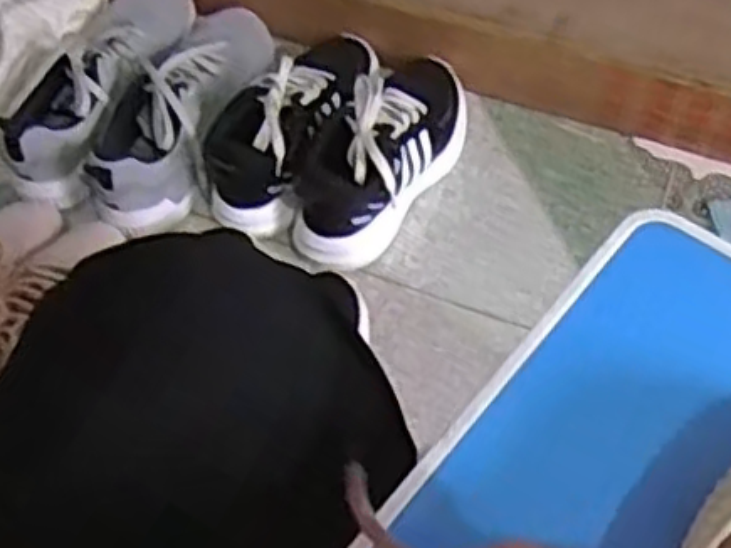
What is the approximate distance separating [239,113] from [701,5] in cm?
45.5

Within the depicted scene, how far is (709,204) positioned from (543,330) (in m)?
0.612

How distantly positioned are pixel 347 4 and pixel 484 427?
808 mm

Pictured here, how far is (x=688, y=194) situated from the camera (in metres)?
0.947

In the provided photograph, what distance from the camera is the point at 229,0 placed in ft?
3.635

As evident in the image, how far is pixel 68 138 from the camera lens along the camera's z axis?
38.00 inches

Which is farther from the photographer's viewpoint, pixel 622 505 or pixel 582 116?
pixel 582 116

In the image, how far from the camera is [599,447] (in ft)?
1.183

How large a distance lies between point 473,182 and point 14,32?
1.609 feet

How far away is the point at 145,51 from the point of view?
1.025m

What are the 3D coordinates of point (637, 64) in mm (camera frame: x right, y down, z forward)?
(257, -197, 944)

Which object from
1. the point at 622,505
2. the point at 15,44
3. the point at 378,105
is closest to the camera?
the point at 622,505

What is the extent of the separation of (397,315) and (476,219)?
131 millimetres

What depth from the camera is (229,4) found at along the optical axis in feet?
3.638

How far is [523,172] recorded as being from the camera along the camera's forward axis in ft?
3.219

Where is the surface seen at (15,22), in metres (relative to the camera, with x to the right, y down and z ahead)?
(-0.359, -0.258, 1.044)

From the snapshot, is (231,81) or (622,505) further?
(231,81)

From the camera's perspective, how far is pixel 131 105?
3.171 feet

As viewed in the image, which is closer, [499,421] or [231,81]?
[499,421]

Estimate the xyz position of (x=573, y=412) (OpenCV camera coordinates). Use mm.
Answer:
(76, 51, 367)

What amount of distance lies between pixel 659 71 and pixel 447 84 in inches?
8.25

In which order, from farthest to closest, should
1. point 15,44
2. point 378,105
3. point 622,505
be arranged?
point 15,44 → point 378,105 → point 622,505

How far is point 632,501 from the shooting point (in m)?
0.351
